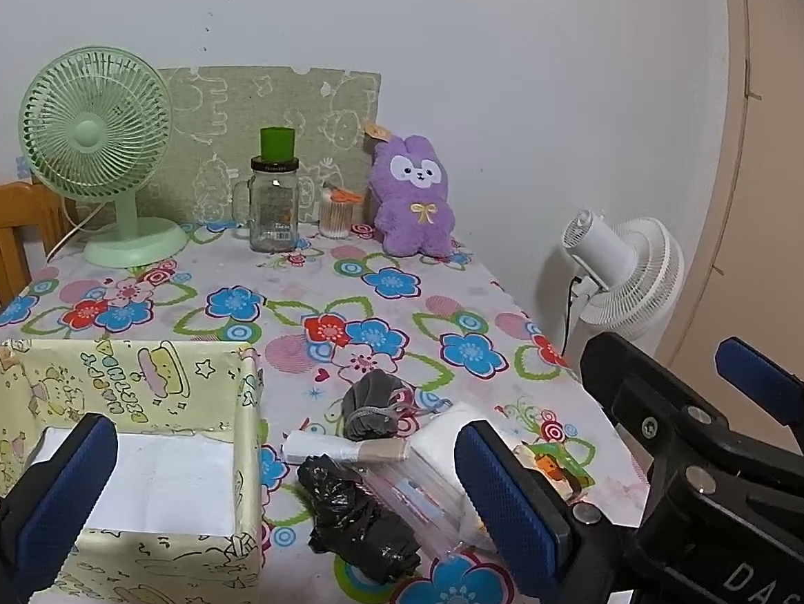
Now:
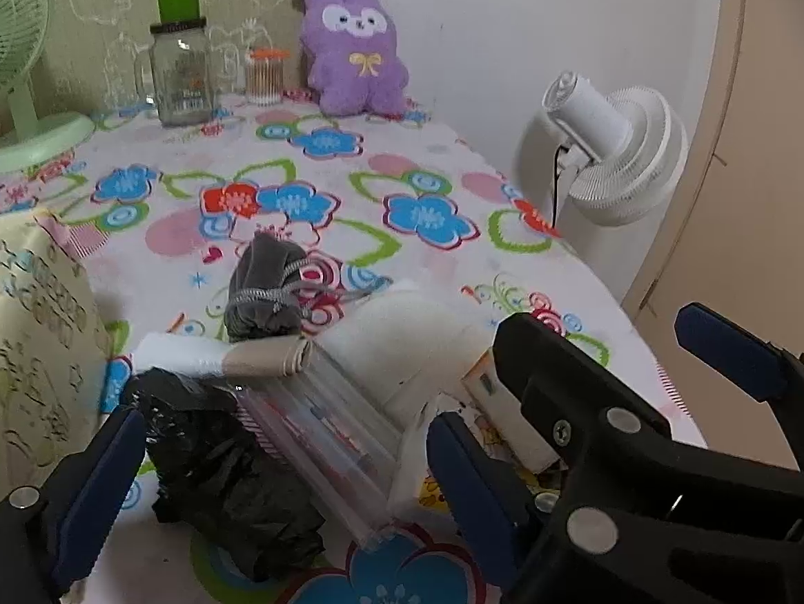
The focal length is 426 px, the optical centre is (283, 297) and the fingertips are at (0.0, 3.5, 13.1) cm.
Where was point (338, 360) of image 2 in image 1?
[421, 453]
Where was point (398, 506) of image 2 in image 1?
[466, 535]
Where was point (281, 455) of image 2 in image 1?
[392, 509]
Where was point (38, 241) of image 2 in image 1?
[254, 369]
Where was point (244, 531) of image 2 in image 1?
[381, 551]
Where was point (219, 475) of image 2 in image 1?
[364, 519]
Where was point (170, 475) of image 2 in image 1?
[327, 521]
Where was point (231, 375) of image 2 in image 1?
[362, 461]
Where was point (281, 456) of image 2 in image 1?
[392, 509]
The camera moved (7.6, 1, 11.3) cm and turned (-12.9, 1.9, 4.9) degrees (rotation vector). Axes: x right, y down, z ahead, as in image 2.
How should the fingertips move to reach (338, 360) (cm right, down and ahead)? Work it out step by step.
Same point in image 1: (421, 453)
Lens distortion: too large to triangulate
Estimated depth ≈ 21.0 cm
Right of the camera = (x - centre x) × depth / focal length = (338 - 283) × 21.0 / 426 = 2.7 cm
Down from the camera = (y - centre y) × depth / focal length = (360 - 297) × 21.0 / 426 = 3.1 cm
From the fingertips = (right, down, depth) - fingertips = (2.7, 3.1, 21.0) - (0.0, 3.5, 13.1) = (2.7, -0.4, 7.9) cm
Between the fingers? no
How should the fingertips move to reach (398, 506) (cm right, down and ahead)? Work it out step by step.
Same point in image 1: (466, 535)
Lens distortion: too large to triangulate
Estimated depth ≈ 13.6 cm
Right of the camera ≈ 4.2 cm
Down from the camera ≈ 7.5 cm
From the fingertips = (right, down, depth) - fingertips = (4.2, 7.5, 13.6) - (0.0, 3.5, 13.1) = (4.2, 4.0, 0.5) cm
Between the fingers? no
